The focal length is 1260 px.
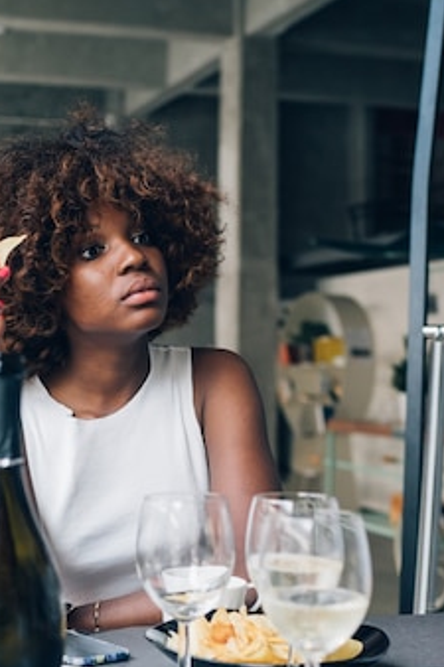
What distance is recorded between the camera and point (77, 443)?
82.0 inches

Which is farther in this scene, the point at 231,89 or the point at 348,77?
the point at 348,77

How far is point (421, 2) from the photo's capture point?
1089cm

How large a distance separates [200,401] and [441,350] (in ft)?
1.38

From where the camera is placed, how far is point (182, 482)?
2111 millimetres

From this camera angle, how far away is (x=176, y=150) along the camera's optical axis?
250 centimetres

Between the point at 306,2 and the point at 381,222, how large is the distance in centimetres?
423

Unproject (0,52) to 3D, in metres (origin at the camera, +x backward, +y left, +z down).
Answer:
(-11.00, 1.91, -2.42)

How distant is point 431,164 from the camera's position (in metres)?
2.16

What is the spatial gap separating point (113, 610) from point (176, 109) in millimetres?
12280

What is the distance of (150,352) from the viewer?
7.38 feet

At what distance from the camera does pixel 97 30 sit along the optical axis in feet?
32.5

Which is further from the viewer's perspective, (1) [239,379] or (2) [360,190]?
(2) [360,190]

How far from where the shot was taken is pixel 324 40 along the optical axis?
11041 millimetres

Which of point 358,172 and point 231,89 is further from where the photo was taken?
point 358,172

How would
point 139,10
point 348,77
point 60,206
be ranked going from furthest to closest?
point 348,77 > point 139,10 > point 60,206

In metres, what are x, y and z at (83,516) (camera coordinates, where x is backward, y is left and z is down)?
(-2.05, 0.23, 0.30)

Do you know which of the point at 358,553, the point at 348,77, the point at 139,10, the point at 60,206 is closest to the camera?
the point at 358,553

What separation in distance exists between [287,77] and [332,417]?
11.1ft

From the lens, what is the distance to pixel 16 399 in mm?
1011

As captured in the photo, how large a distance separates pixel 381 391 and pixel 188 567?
1010 cm

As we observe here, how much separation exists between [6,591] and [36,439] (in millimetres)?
1103

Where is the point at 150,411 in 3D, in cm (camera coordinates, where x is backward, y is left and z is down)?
(-215, 12, 13)
